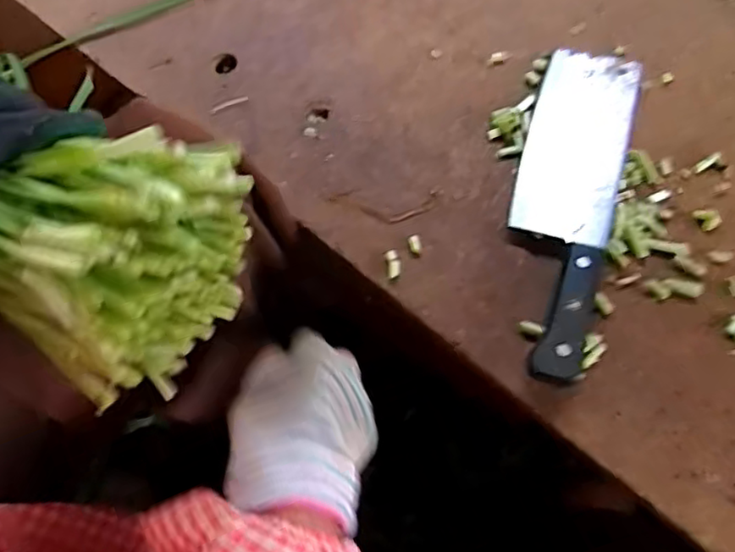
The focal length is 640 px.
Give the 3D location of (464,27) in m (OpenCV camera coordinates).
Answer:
(0.082, -0.211, 0.544)

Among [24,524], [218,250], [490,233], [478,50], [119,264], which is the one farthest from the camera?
[478,50]

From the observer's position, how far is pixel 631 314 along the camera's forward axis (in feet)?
1.405

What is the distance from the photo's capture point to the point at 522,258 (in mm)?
446

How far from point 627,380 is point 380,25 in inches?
13.92

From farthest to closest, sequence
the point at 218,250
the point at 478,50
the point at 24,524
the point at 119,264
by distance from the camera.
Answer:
1. the point at 478,50
2. the point at 24,524
3. the point at 218,250
4. the point at 119,264

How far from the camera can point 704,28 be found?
0.537 meters

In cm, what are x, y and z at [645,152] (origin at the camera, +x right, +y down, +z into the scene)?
(20.5, -9.1, 47.2)

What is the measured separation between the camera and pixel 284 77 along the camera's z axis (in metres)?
0.529

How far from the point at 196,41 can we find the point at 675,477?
0.490 m

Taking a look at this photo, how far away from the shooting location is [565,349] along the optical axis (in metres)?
0.395

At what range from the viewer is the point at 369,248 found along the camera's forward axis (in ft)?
1.491

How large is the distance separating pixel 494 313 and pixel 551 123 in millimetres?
160

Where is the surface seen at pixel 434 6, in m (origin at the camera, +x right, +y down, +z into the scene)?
(0.059, -0.234, 0.555)

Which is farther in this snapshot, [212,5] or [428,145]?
[212,5]

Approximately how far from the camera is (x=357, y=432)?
36.6 centimetres

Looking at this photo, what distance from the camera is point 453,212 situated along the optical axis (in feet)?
1.530

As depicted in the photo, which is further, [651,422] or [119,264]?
[651,422]

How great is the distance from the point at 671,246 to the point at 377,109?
241 mm

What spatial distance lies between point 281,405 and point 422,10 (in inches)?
14.88

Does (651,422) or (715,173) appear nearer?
(651,422)

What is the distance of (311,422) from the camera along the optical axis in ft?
1.111

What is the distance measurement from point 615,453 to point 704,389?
0.076 m
